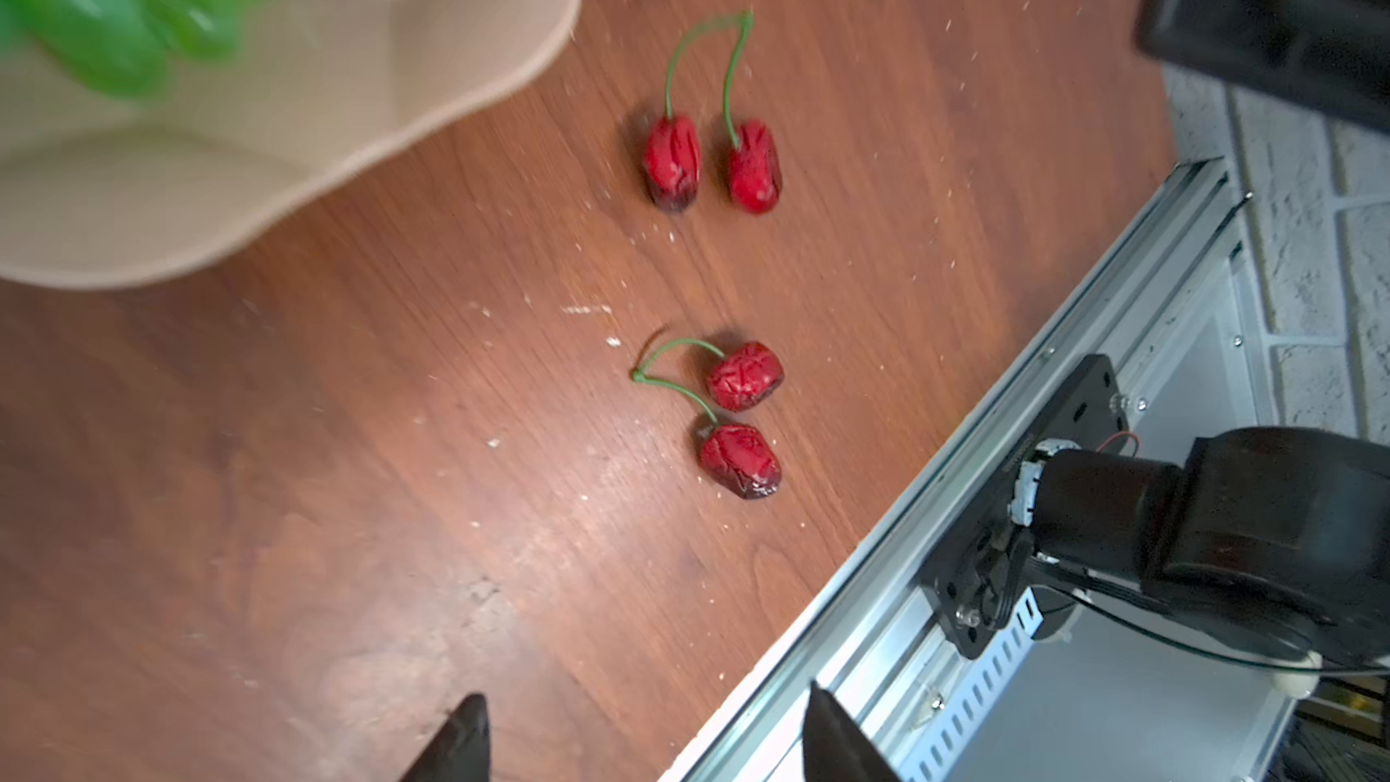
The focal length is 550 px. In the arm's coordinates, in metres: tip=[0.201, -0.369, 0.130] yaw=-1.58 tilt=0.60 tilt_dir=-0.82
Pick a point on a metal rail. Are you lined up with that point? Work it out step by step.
Metal rail: at (856, 658)
Spot straight below the gripper: (498, 529)
Offset right in the image: about 0.186 m
Offset up in the image: about -0.090 m
Image right, in the arm's axes = (cos(yaw), sin(yaw)) = (cos(-1.58), sin(-1.58)) = (-0.009, -1.000)
Image up, in the arm's axes = (-sin(yaw), cos(yaw)) = (1.000, -0.009)
Move = offset right * image right + offset up * image up = 0.186 * (-0.009, -1.000) + (-0.090) * (1.000, -0.009) = (-0.092, -0.185) m
Target = tip + move = (0.201, -0.369) + (-0.092, -0.185) = (0.109, -0.554) m
Distance to move = sqrt((-0.092)^2 + (-0.185)^2) = 0.207 m
Lined up (within 0.02 m)? 0.207 >= 0.02, so no
